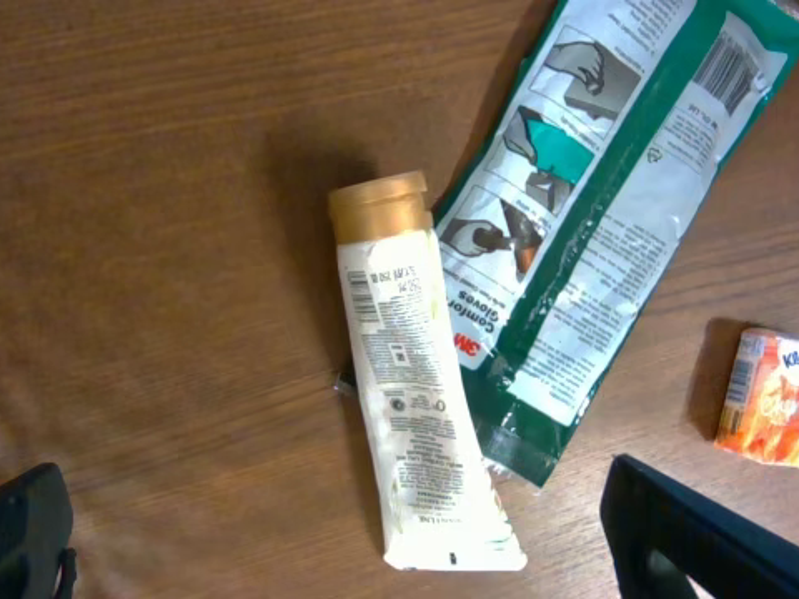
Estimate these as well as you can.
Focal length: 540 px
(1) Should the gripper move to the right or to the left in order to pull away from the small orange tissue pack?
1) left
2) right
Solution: 1) left
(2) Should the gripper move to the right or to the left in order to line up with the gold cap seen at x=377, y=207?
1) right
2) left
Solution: 1) right
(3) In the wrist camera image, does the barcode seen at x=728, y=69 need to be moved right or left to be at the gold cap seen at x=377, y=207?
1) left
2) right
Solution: 1) left
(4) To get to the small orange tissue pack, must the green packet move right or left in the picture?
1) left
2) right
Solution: 2) right
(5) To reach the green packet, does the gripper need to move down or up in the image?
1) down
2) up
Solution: 2) up
